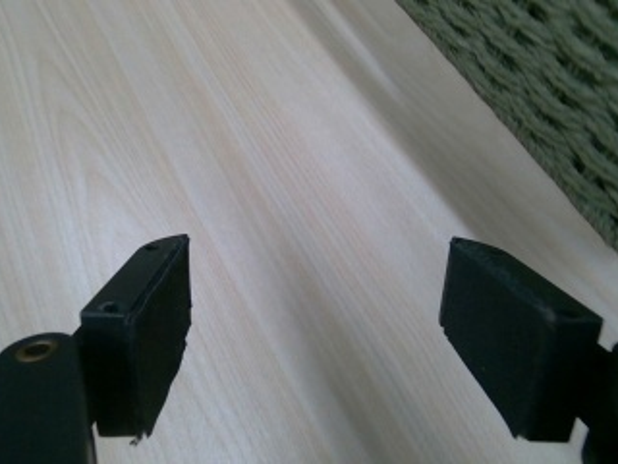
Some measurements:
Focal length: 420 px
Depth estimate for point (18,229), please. 19.0cm
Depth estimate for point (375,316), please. 16.8cm
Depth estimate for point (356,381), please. 16.1cm
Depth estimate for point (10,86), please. 21.6cm
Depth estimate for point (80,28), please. 22.4cm
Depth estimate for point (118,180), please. 19.4cm
